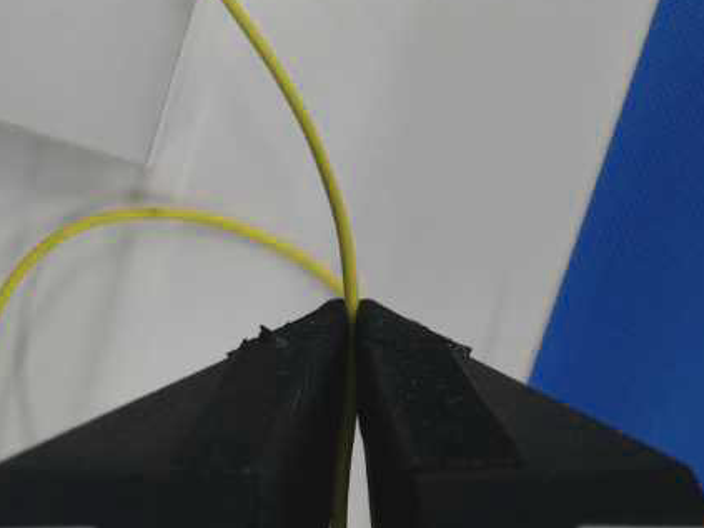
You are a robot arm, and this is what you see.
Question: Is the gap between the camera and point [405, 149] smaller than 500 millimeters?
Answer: yes

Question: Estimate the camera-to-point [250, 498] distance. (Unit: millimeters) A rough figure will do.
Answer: 72

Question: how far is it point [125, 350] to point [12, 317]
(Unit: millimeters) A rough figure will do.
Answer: 22

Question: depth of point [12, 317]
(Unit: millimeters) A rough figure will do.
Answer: 204

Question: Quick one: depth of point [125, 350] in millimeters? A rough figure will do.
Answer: 208

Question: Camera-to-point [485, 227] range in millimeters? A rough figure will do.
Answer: 218

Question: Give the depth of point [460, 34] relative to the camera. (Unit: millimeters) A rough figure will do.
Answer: 213

